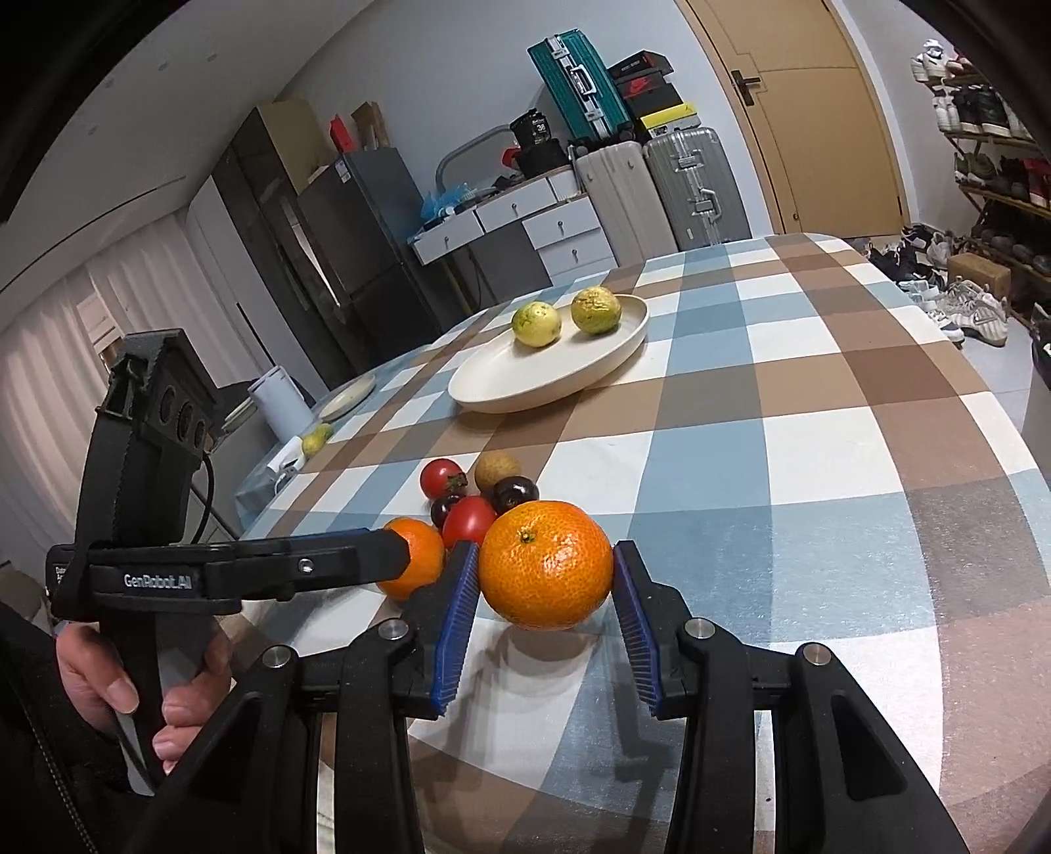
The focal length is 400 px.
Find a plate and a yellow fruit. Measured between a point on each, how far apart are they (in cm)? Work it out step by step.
Plate: at (355, 389), depth ≈ 106.5 cm
Yellow fruit: at (538, 324), depth ≈ 39.2 cm
Gap across the image ≈ 54.1 cm
Depth gap = 106.5 − 39.2 = 67.3 cm
Straight-line distance = √(gap across the image² + depth gap²) = √(54.1² + 67.3²) = 86.3 cm
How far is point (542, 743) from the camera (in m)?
0.12
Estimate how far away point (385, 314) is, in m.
2.23
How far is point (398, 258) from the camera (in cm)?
193.6
